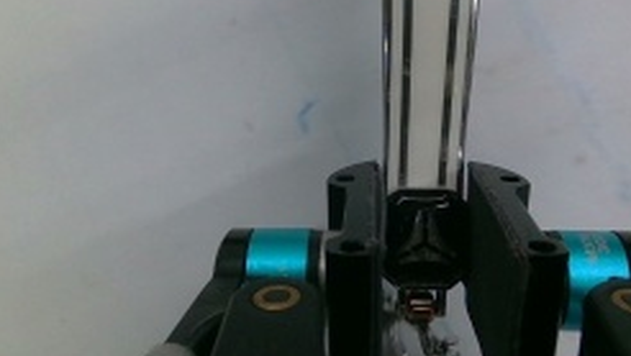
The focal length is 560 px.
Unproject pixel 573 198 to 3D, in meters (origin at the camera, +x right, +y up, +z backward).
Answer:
(0.062, -0.005, -0.129)

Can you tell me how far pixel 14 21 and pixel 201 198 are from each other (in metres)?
0.07

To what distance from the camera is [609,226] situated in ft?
0.42

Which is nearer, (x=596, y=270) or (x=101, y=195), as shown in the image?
(x=596, y=270)

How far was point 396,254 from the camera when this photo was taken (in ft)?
0.32

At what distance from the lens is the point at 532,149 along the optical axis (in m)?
0.13

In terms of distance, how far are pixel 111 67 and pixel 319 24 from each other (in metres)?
0.05

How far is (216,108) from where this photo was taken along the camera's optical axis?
0.458 feet

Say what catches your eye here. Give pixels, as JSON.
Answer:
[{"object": "shiny silver metal band", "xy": [429, 32]}]

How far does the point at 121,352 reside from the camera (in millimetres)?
136

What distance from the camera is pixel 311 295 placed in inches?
2.73

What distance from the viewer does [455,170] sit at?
0.10m

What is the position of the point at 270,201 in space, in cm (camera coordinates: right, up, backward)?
(-1.0, -0.6, -13.6)

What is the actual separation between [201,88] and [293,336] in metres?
0.09

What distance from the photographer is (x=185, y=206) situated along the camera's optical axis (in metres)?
0.14

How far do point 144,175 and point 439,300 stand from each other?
3.11 inches

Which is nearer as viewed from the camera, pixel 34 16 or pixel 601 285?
pixel 601 285

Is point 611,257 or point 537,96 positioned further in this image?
point 537,96
